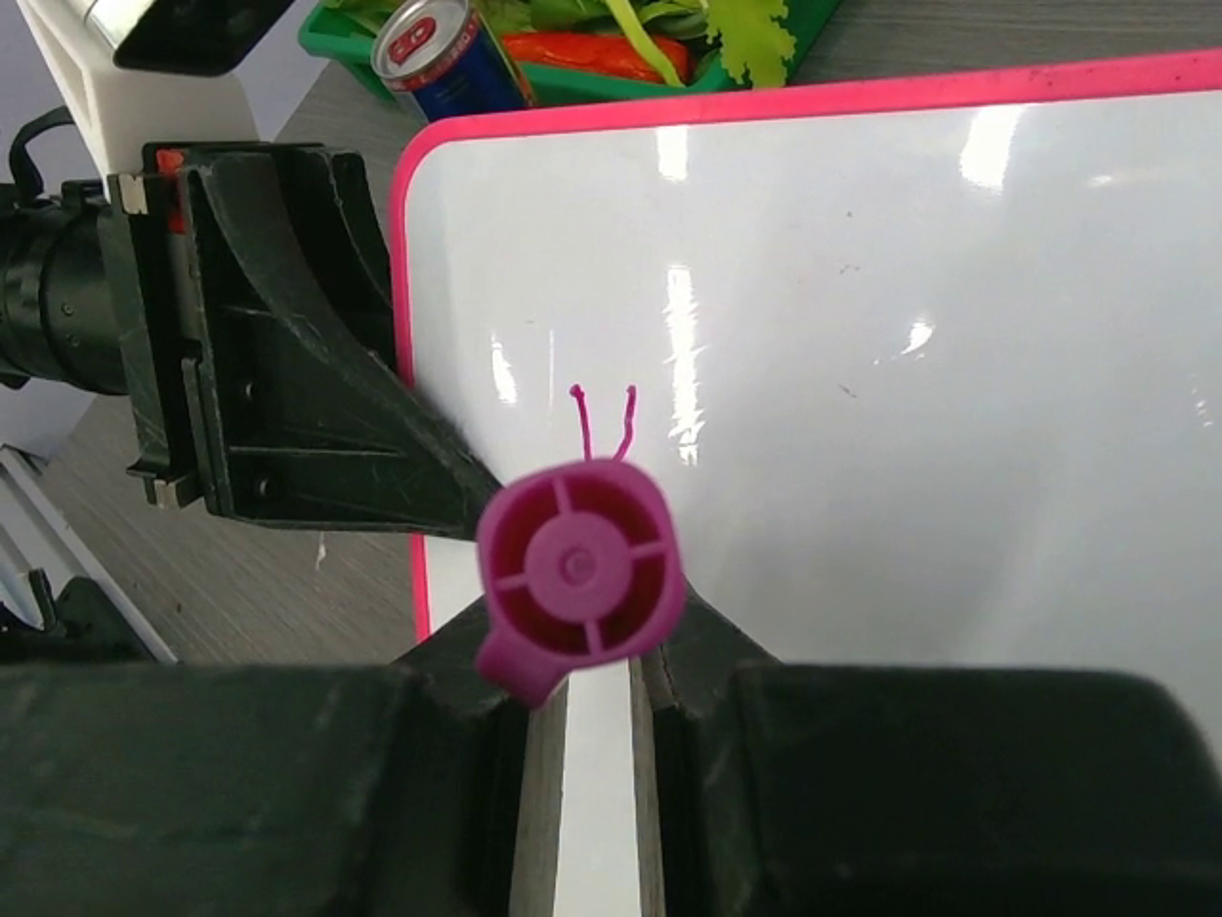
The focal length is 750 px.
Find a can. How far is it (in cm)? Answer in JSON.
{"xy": [440, 58], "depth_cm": 30.6}
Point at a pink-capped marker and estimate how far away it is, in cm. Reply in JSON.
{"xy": [575, 543], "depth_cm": 5.7}
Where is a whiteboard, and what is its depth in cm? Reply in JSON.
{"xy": [913, 339], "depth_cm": 14.7}
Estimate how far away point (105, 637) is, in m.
0.450
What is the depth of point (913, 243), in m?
0.142
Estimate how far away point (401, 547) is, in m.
0.391
